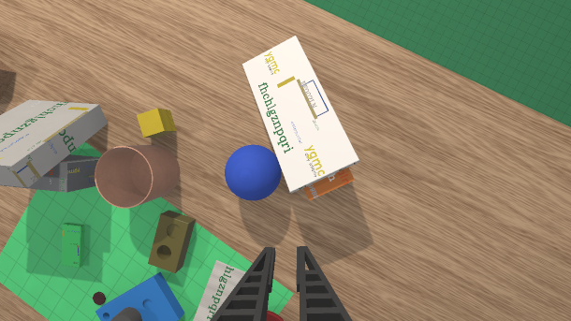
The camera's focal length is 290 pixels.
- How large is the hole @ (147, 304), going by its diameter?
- 1.6 centimeters
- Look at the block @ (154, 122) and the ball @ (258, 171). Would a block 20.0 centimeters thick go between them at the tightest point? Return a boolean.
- false
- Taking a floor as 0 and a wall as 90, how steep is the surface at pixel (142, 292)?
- 0 degrees
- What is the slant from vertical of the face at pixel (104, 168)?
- 0 degrees
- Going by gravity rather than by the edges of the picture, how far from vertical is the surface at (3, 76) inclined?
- 0 degrees
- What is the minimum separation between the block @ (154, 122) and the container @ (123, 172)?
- 1.1 centimeters
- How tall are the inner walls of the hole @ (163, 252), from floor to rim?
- 1.4 centimeters
